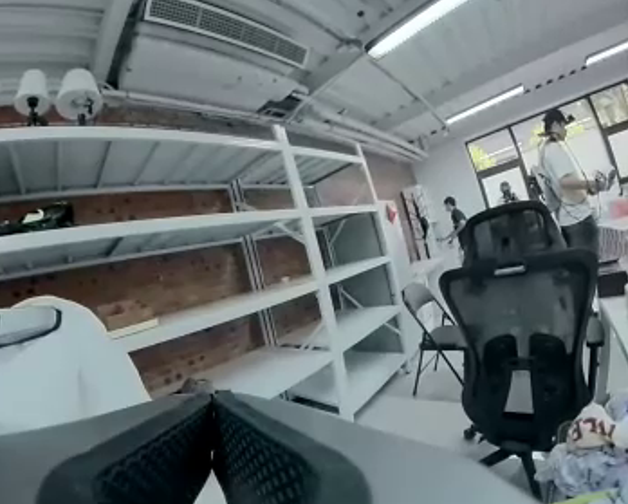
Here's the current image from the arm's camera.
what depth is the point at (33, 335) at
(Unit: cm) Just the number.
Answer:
15.4
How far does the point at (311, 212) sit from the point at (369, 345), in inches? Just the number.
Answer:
58.7
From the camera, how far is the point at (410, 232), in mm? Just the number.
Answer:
4464
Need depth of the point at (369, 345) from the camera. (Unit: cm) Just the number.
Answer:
253.4
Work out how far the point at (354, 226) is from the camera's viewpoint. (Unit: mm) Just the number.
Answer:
2589
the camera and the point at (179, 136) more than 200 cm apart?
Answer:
No
